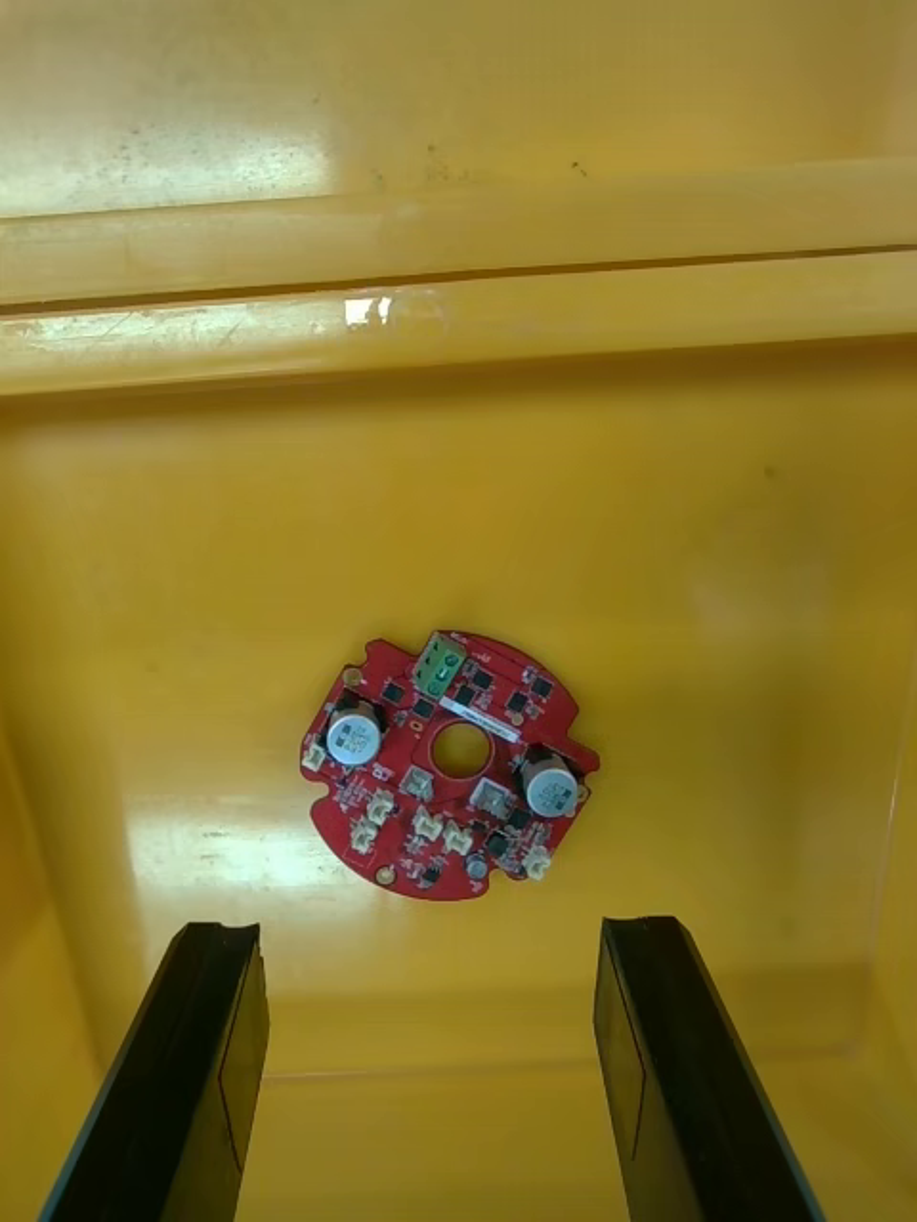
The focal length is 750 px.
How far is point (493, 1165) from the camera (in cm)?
27.6
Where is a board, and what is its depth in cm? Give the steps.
Position in the image: (447, 764)
Opposite edges: (322, 705), (568, 828)
Span in the image = √((568 - 322)² + (828 - 705)²) = 275 px
True span ≈ 9.0 cm
Depth = focal length · true span / span in the image = 750 · 9.0 / 275 = 24.5 cm
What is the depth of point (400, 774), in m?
0.238
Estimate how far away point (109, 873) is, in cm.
26.5
